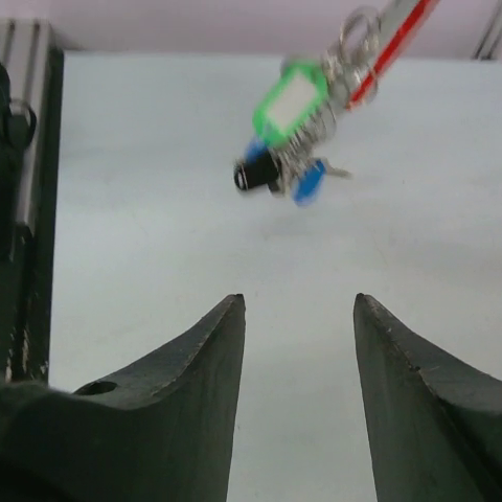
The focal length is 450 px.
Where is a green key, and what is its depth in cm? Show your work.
Pixel: (296, 96)
Endpoints: (258, 137), (320, 69)
Size in the image = sqrt((320 - 258)^2 + (137 - 69)^2) = 92 px
Real size ≈ 4.6 cm
Depth = focal length * real size / size in the image = 450 * 4.6 / 92 = 22.5 cm
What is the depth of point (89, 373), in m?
0.344
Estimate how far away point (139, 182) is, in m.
0.471
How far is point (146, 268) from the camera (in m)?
0.410
